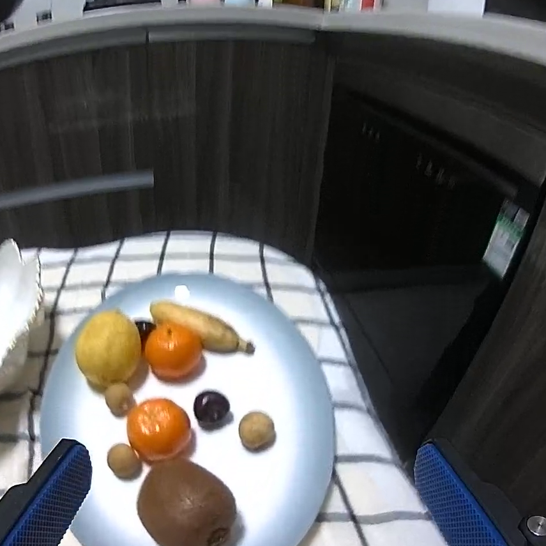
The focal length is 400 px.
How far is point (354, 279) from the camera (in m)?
0.839
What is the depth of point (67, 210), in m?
0.854
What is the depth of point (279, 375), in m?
0.335
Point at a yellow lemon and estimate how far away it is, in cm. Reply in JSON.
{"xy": [110, 338], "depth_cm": 29.7}
